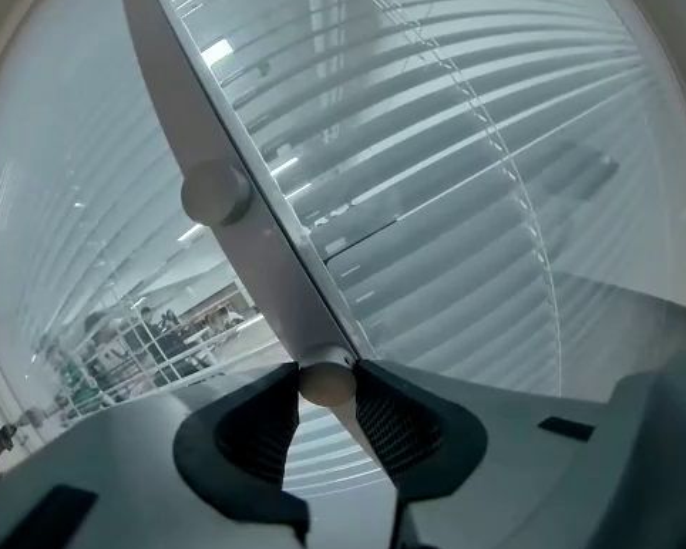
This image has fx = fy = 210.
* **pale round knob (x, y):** (x=328, y=384)
